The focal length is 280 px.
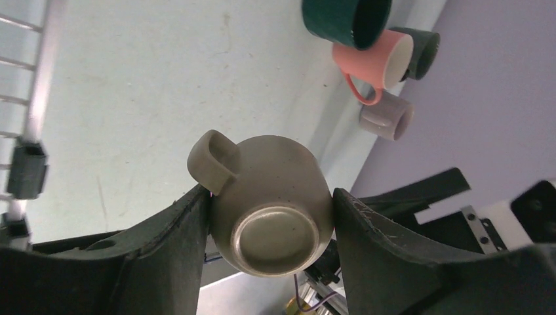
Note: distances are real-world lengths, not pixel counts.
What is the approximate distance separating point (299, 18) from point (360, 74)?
13.2cm

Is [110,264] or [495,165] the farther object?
[495,165]

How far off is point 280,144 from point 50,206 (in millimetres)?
251

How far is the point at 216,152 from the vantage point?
0.446 feet

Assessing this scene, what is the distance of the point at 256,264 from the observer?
12.8 cm

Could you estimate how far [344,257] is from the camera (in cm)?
12.2

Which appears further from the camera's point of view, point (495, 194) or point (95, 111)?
point (495, 194)

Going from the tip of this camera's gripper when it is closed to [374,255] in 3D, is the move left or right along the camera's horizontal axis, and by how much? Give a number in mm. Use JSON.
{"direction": "right", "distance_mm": 30}

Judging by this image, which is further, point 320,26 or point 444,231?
point 320,26

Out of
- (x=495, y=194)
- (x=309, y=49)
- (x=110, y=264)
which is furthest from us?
(x=495, y=194)

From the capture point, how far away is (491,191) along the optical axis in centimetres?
67.3

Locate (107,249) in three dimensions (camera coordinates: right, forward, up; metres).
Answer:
(-0.041, 0.066, -0.021)

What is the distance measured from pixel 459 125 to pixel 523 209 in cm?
57.6

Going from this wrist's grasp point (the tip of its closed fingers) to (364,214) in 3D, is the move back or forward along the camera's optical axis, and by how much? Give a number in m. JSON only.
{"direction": "back", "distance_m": 0.046}

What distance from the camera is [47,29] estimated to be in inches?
6.06

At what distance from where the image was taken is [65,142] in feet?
0.81

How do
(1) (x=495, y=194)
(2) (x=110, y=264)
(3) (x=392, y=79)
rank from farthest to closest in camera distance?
1. (1) (x=495, y=194)
2. (3) (x=392, y=79)
3. (2) (x=110, y=264)

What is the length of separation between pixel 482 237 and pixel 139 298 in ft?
0.85

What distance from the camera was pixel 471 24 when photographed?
2.325 ft

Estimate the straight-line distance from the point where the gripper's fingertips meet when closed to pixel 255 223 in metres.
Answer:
0.03

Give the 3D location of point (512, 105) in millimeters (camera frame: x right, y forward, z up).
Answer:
(546, 654, 123)

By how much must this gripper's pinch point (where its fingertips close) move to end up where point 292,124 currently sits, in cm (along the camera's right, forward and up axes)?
(2.3, 32.9, 7.6)

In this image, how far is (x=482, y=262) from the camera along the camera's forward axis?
0.143 ft

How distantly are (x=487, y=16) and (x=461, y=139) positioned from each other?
30.6 centimetres

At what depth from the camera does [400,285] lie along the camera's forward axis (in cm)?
6.6

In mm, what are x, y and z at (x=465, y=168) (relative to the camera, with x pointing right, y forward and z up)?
(471, 706, -25)

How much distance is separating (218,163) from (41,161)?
12.3 cm
